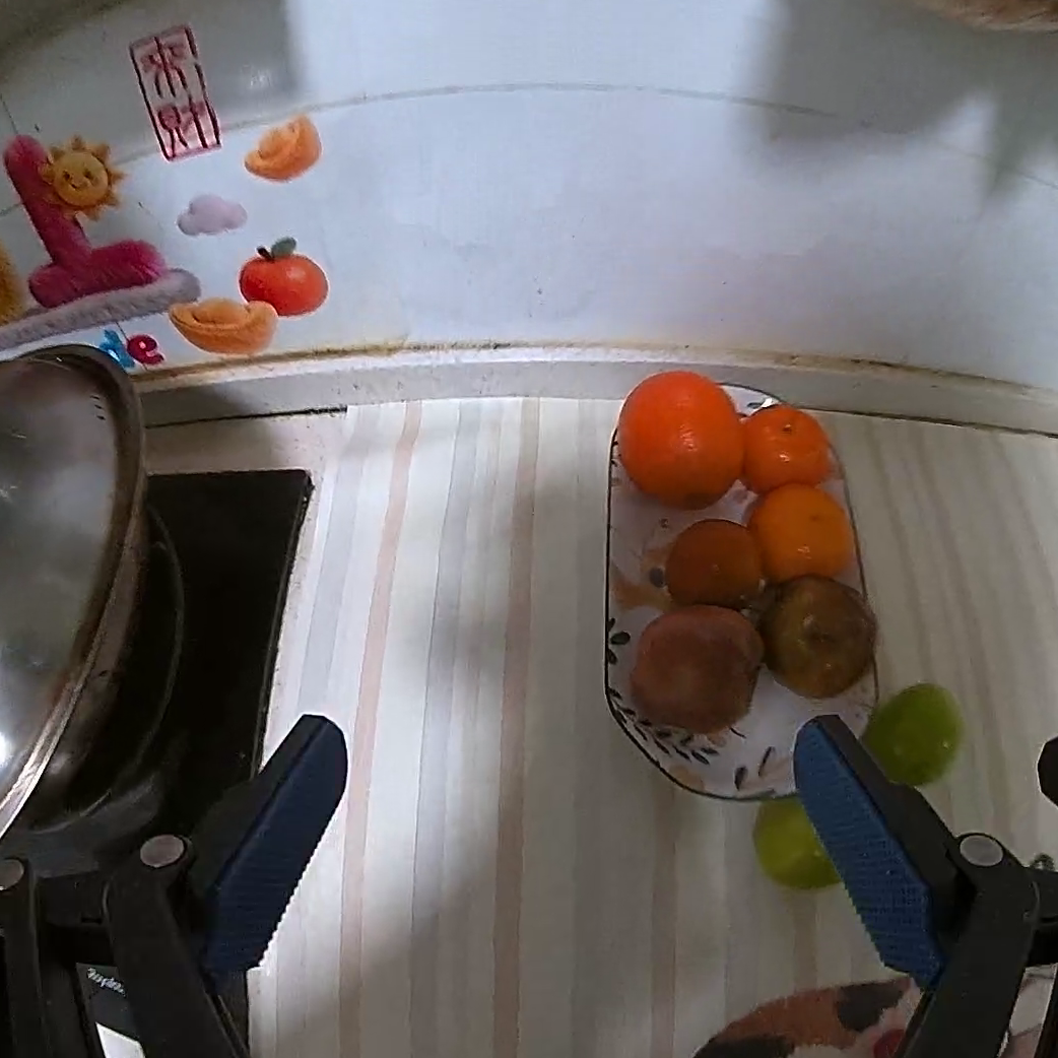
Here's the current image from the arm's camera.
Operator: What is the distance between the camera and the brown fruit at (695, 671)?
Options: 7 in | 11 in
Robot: 11 in
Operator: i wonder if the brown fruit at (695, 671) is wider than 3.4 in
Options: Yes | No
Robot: No
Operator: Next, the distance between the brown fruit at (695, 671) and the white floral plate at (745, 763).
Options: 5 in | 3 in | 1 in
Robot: 3 in
